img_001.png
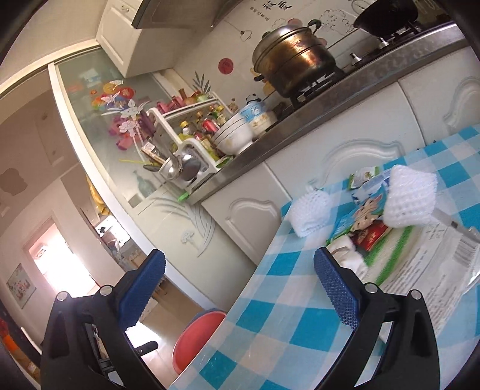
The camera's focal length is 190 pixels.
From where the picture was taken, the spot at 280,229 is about 44.4 centimetres away.
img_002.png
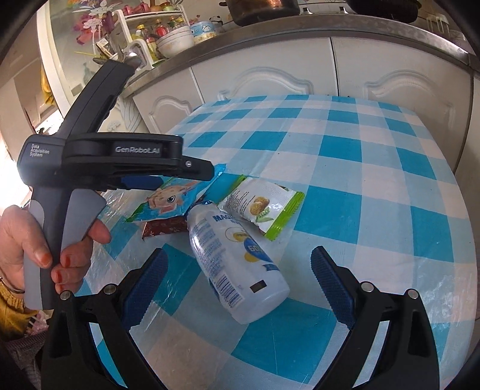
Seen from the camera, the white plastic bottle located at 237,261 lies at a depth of 10.1 centimetres.
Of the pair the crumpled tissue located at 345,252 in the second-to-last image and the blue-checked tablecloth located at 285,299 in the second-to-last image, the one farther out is the blue-checked tablecloth.
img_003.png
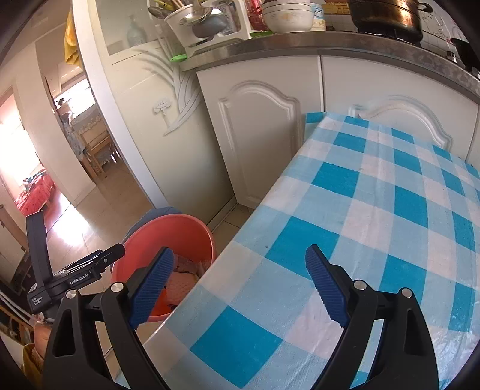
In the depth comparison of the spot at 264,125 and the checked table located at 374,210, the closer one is the checked table located at 374,210.
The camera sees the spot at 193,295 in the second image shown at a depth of 13.2 centimetres.
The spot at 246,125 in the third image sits 55.9 centimetres from the camera.
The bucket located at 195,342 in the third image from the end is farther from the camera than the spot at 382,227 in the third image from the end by 24.2 centimetres.
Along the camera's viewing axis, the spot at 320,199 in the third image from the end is 32.9 centimetres out.
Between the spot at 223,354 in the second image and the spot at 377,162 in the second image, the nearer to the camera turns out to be the spot at 223,354 in the second image.
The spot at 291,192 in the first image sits 52.3 centimetres from the camera.
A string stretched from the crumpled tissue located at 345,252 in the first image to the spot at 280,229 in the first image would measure 26.0 centimetres.
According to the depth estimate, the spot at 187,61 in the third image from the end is 94.1 centimetres from the camera.
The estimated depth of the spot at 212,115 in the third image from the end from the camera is 79.9 centimetres.
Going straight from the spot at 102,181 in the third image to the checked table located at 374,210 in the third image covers 263.7 centimetres.
